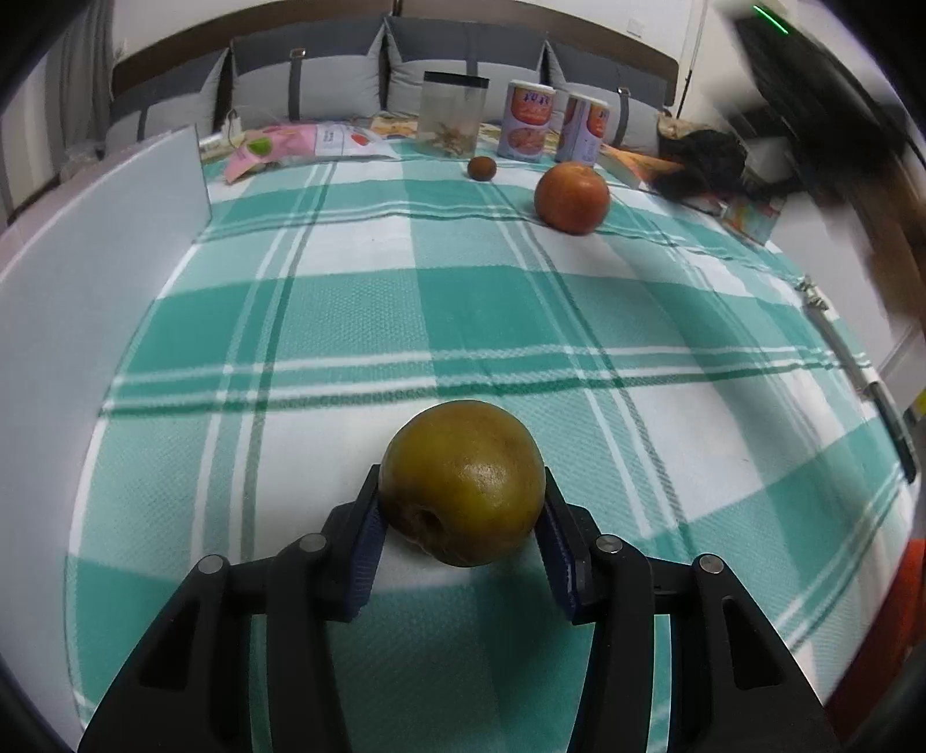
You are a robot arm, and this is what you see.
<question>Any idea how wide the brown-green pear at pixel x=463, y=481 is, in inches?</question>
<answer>1.8</answer>
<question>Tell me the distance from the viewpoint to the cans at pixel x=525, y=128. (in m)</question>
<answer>0.380</answer>
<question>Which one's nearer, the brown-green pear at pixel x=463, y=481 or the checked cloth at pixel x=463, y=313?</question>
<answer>brown-green pear</answer>
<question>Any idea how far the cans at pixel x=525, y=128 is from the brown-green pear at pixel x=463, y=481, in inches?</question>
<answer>18.6</answer>
